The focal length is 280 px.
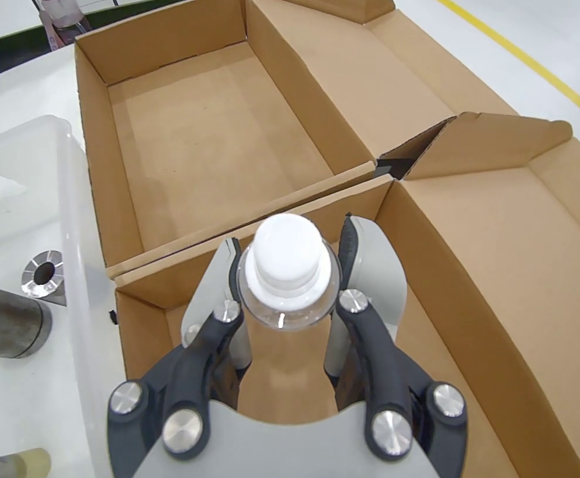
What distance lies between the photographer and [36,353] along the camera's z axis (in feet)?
0.78

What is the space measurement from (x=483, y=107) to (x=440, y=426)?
1.344 feet

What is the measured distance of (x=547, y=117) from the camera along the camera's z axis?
1129mm

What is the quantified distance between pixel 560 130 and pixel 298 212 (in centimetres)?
29.9

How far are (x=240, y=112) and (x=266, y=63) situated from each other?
3.32 inches

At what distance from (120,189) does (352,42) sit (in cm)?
33.2

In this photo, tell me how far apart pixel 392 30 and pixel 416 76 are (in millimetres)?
109

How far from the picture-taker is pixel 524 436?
16.1cm

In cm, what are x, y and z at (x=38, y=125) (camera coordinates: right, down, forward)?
(-19.8, -8.9, 21.4)

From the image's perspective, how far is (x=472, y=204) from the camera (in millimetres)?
213

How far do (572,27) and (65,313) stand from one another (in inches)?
106.57

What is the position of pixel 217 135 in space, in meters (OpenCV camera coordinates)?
(-0.085, -0.120, 0.323)

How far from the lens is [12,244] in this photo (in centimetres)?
28.4

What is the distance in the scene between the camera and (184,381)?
2.67 inches

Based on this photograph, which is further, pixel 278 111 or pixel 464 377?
pixel 278 111

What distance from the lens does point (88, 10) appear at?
1363mm

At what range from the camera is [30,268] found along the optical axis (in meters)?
0.21

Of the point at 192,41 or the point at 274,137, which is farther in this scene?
the point at 192,41

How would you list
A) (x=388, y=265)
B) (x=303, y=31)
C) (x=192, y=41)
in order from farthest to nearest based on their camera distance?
1. (x=192, y=41)
2. (x=303, y=31)
3. (x=388, y=265)

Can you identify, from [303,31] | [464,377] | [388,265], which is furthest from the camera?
[303,31]

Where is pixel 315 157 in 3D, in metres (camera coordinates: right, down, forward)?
(0.025, -0.088, 0.300)

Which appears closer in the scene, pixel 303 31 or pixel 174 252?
pixel 174 252

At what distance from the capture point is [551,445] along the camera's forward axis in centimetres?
14.3
